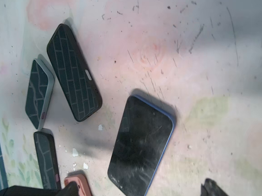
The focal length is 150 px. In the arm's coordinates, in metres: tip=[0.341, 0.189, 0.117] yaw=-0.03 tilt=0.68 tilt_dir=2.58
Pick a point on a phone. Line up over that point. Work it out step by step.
Phone: at (140, 146)
Spot straight below the gripper: (187, 135)
Gap right in the picture ≈ -0.059 m
Gap up in the picture ≈ -0.025 m
Picture right, in the arm's axes = (cos(yaw), sin(yaw)) = (cos(-0.03), sin(-0.03)) = (1.000, -0.030)
Picture up, in the arm's axes = (-sin(yaw), cos(yaw)) = (0.030, 1.000)
Move = gap right × picture right + gap up × picture up = -0.059 × (1.000, -0.030) + (-0.025) × (0.030, 1.000) = (-0.060, -0.023) m
Target = tip + move = (0.341, 0.189) + (-0.060, -0.023) = (0.281, 0.166) m
Length of the move = √((-0.060)² + (-0.023)²) = 0.064 m
Lined up already (within 0.02 m)? 0.064 ≥ 0.02, so no
